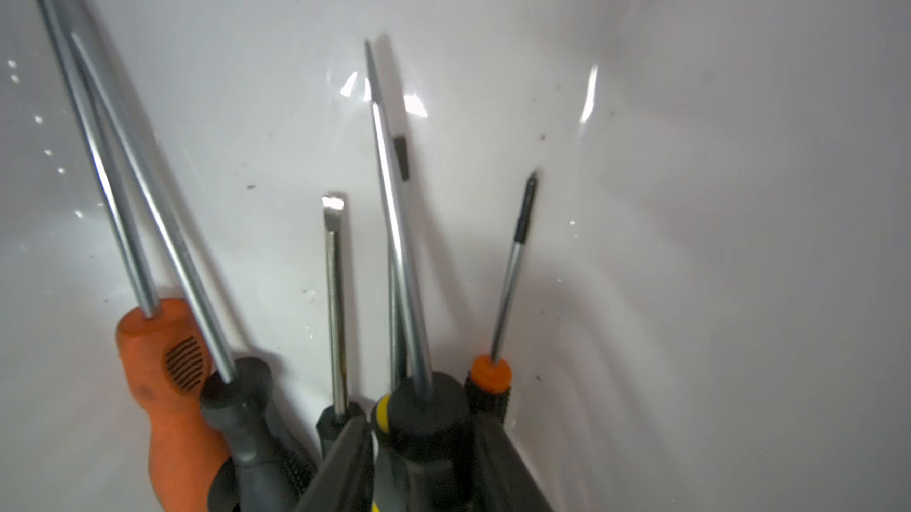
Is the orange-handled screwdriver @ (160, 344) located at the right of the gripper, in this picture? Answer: No.
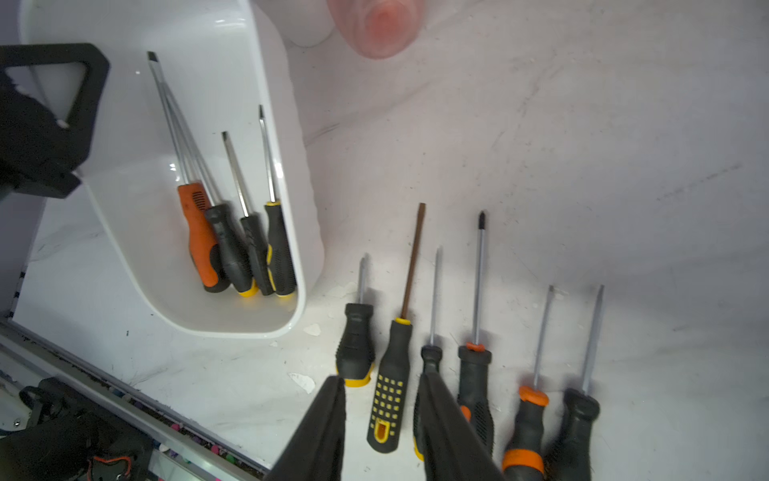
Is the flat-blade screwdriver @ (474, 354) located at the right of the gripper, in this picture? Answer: Yes.
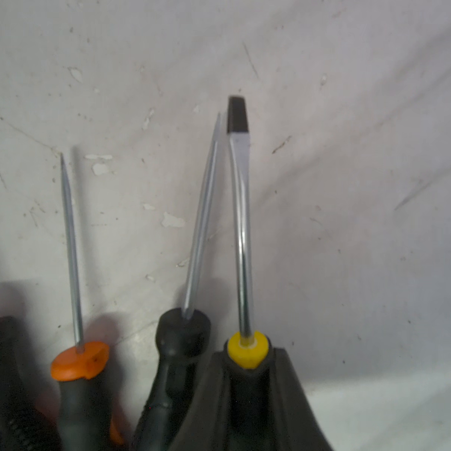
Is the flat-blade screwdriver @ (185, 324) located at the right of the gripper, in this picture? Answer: No.
